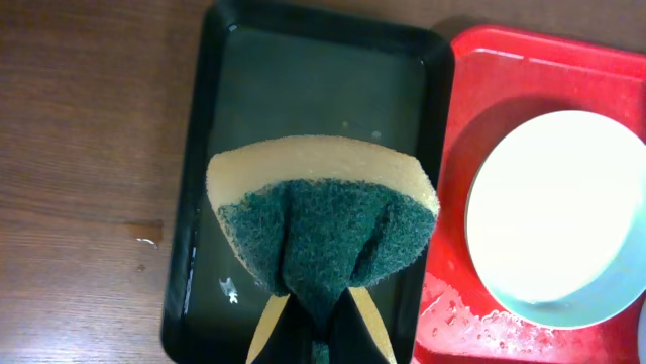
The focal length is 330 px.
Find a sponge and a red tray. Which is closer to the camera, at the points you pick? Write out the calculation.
Sponge: at (324, 200), depth: about 7.0 cm
Red tray: at (528, 75), depth: about 29.6 cm
Compare the depths: 7.0 < 29.6
Answer: sponge
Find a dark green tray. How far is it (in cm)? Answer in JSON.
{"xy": [308, 71], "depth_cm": 27.4}
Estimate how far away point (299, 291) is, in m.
0.078
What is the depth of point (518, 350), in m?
0.299
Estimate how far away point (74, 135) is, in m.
0.262
